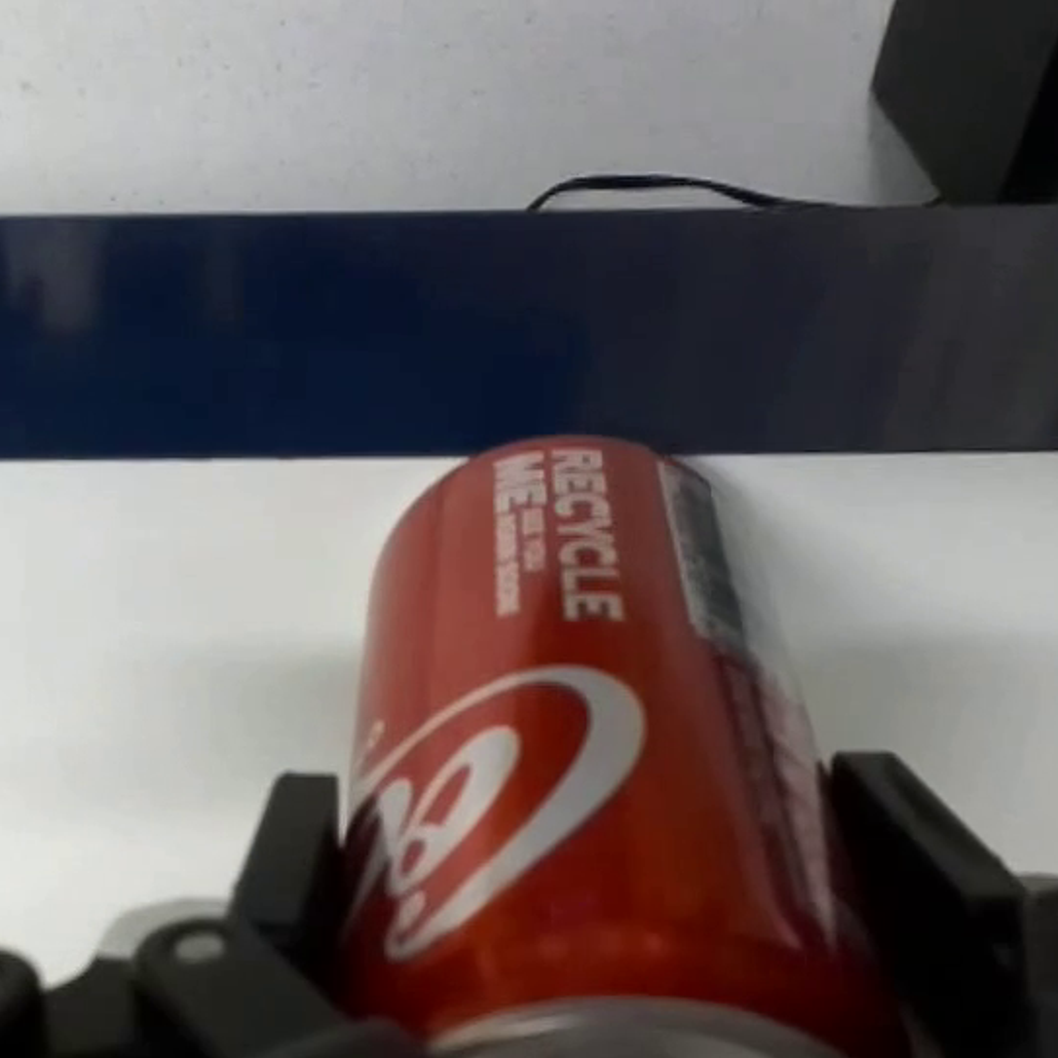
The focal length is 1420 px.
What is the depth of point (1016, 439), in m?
0.202
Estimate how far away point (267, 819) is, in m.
0.153
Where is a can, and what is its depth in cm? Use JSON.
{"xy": [595, 930], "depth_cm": 12.5}
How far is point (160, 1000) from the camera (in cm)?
11.2
